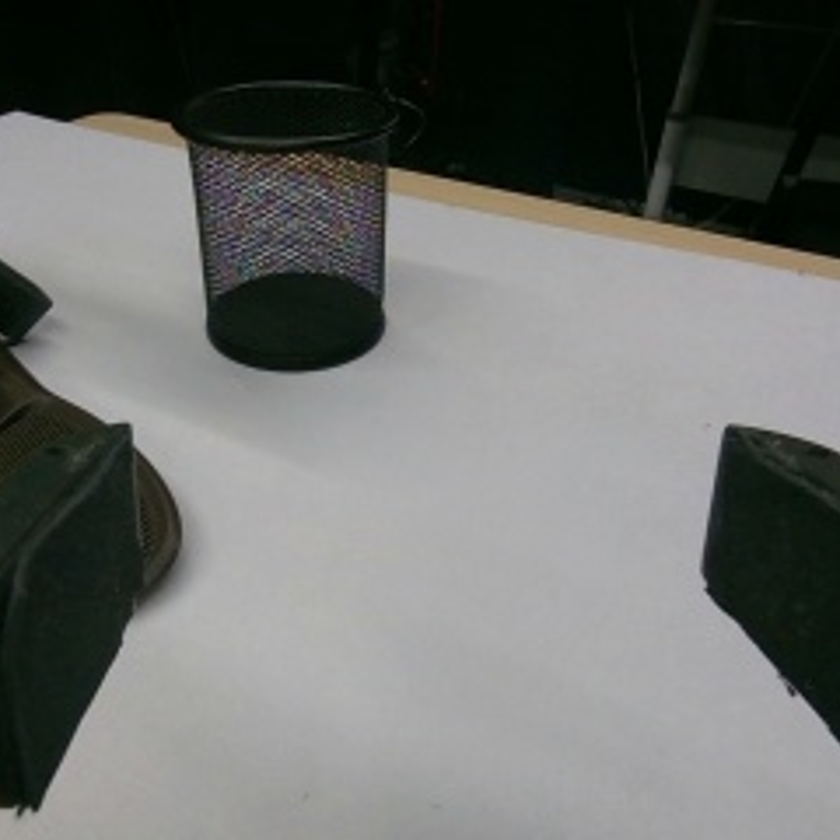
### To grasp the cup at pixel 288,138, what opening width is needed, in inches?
around 2.9 in

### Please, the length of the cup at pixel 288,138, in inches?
around 4.9 in

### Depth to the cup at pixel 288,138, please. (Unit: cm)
around 29.5 cm

